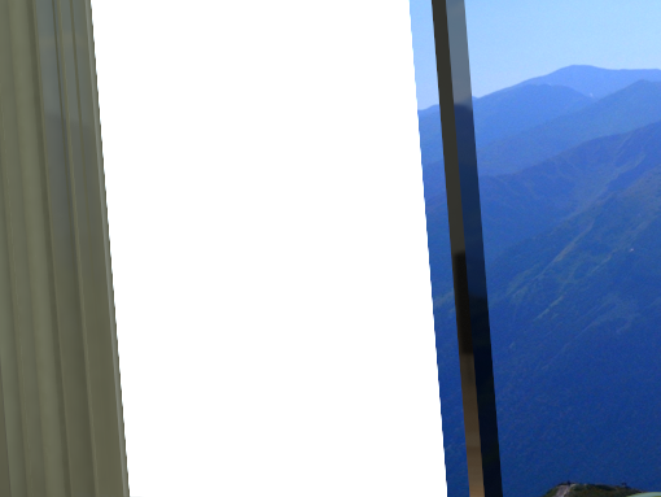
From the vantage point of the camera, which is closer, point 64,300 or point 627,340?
point 64,300

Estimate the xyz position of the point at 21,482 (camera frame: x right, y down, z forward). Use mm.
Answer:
(-952, 721, 3764)

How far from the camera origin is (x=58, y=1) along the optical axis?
11.3 feet

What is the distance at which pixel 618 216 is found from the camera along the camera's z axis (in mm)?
8860

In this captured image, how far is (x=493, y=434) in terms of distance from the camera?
3.06 meters

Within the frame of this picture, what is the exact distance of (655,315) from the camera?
28.9ft

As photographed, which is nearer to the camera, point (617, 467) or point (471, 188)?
point (471, 188)

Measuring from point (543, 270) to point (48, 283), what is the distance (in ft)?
19.7

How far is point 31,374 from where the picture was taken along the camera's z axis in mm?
3682

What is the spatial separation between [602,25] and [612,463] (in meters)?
3.46

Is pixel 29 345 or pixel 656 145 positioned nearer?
pixel 29 345

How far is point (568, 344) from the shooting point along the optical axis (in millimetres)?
9062

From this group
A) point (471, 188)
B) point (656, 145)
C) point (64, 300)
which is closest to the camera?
point (471, 188)

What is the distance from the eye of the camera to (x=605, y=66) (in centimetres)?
880

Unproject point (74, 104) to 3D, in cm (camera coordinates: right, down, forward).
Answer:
(-75, -43, 346)

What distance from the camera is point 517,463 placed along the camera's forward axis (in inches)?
362

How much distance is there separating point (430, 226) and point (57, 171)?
5774 mm

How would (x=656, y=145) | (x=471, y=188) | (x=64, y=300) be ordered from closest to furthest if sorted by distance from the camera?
1. (x=471, y=188)
2. (x=64, y=300)
3. (x=656, y=145)

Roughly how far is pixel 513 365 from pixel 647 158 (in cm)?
195

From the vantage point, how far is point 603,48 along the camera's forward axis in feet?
28.9

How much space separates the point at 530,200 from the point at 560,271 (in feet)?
2.02

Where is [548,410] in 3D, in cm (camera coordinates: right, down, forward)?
(174, 129, 913)

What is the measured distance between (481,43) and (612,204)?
1646 mm
